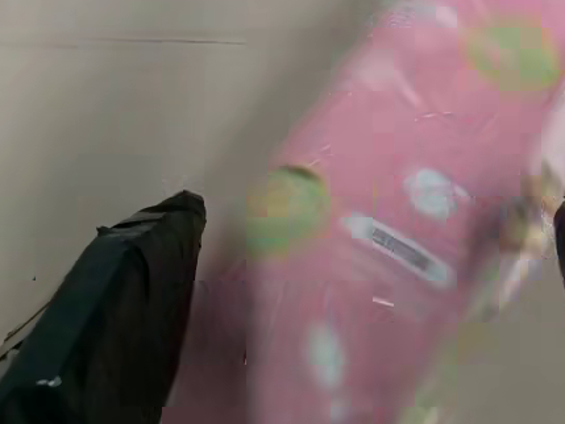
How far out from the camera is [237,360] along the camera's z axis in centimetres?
9.2

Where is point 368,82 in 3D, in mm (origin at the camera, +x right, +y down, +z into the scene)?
(20, -30, 119)

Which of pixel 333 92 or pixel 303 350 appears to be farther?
pixel 333 92

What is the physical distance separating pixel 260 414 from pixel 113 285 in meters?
0.034

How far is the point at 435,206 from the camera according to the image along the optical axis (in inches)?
4.14

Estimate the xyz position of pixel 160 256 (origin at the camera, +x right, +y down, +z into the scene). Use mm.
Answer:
(-18, 7, 81)

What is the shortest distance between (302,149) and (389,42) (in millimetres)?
35

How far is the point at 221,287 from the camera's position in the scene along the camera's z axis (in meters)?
0.103

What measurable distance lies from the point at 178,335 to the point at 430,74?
7.7 centimetres

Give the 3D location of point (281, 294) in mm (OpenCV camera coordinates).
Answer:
(0, 15, 99)

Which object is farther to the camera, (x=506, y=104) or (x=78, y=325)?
(x=506, y=104)

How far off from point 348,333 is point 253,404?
0.021m

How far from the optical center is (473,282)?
0.342 ft

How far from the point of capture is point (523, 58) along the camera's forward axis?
0.116 m

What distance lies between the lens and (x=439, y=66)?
11.5cm

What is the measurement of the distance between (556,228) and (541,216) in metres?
0.023

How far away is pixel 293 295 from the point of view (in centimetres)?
9.8

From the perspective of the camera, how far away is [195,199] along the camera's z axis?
96 millimetres

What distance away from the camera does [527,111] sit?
0.111m

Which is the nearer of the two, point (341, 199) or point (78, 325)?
point (78, 325)

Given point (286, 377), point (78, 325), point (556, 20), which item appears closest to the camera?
point (78, 325)

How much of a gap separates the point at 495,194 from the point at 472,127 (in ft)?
0.050

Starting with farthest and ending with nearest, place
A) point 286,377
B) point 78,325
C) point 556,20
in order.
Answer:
point 556,20, point 286,377, point 78,325
